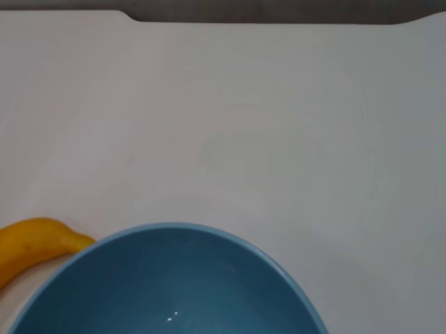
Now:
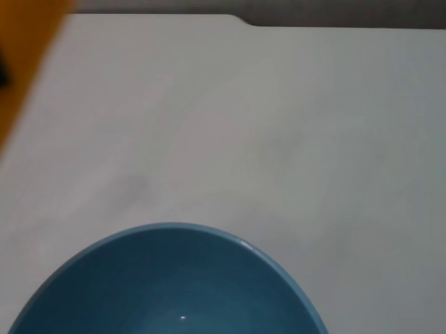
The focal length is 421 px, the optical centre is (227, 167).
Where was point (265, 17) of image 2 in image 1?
[146, 12]
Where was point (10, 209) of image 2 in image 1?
out of view
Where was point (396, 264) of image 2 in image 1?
[237, 229]
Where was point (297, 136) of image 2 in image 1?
[163, 123]
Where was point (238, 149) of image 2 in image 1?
[108, 137]
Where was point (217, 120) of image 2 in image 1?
[90, 111]
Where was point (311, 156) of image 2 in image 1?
[174, 140]
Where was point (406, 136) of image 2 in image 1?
[256, 118]
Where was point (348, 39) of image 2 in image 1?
[215, 32]
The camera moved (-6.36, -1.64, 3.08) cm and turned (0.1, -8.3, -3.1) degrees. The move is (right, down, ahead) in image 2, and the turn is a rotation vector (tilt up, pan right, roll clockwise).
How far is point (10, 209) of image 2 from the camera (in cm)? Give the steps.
Match in image 1: out of view, so can't triangulate
Estimated depth ≈ 40.5 cm
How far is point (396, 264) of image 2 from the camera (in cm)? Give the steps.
Match in image 1: (237, 229)
Lens distortion: small
With the camera's turn undone = (237, 229) rotated by (-0.1, 8.3, 3.1) degrees = (295, 233)
Disparity in x = 295 - 396 = -101 px
Pixels from centre = 295 - 227 = 68 px
Depth = (focal length × move right - pixels from centre × move ahead) / disparity = (421 × (-6.36) - 68 × 3.08) / (-101) = (-2677.56 - 209.44) / (-101) = -2887 / (-101) = 28.6 cm
